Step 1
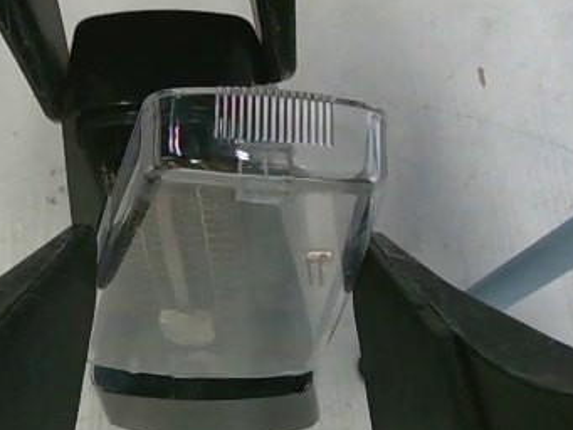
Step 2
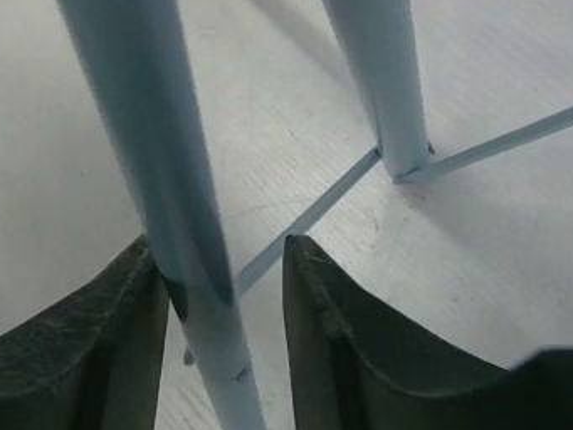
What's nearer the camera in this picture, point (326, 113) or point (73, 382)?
Point (73, 382)

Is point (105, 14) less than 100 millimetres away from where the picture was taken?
Yes

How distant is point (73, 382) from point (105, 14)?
Roughly 43 millimetres

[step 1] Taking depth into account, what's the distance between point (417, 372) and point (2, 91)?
Roughly 317 millimetres

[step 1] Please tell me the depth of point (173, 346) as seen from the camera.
Roughly 154 millimetres

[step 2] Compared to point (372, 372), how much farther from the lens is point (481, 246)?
Roughly 218 millimetres

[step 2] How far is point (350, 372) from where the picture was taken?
Roughly 78 millimetres

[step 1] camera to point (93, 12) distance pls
Roughly 373 millimetres

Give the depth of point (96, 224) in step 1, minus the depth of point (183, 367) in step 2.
-168 millimetres

